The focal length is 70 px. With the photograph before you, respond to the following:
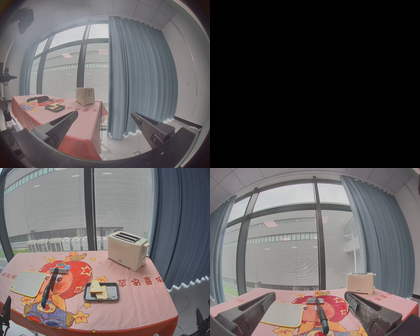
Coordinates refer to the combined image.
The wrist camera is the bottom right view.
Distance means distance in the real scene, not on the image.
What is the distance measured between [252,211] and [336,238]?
1.82 m

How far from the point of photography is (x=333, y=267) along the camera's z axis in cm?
106.8

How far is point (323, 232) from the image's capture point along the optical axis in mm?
1074

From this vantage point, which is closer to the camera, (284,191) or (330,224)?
(330,224)

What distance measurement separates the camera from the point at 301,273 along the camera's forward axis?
1.03 m

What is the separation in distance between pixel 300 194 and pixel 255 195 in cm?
114.4

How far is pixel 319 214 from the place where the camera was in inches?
44.16

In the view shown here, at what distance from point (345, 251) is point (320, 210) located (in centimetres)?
75.2

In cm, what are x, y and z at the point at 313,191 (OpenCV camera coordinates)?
(-1.3, -122.7, 128.8)

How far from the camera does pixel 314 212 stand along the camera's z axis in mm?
1192

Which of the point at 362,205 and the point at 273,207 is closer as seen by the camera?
the point at 362,205

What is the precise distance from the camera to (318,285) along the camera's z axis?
101.5 centimetres

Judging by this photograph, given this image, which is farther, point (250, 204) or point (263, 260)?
point (250, 204)

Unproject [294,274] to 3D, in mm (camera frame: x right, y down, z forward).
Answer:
(-297, 320, 1032)

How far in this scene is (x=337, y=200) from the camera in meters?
1.26

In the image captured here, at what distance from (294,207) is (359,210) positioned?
1.07 m

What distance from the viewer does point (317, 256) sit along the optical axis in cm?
107.8
